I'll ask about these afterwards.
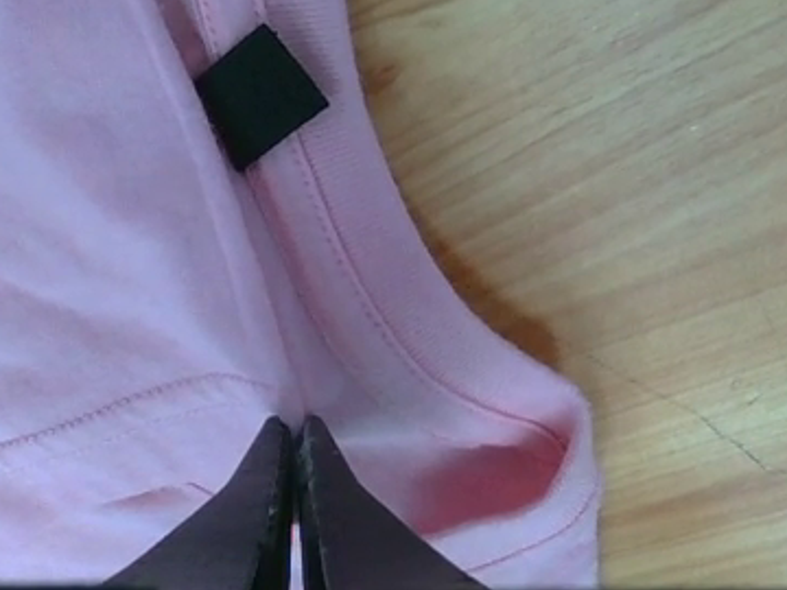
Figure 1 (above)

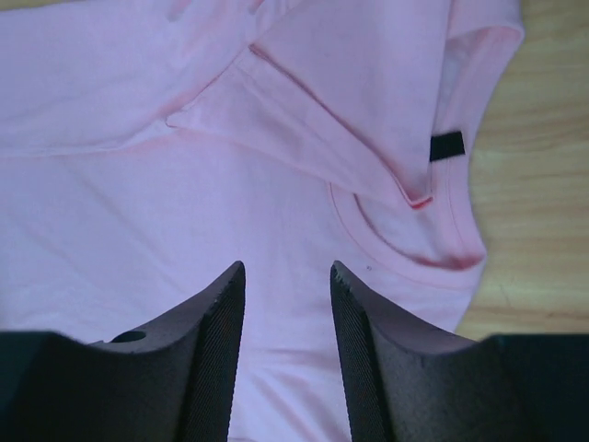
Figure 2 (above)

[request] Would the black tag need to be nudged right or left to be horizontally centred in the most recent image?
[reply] left
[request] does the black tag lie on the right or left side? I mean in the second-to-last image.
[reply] left
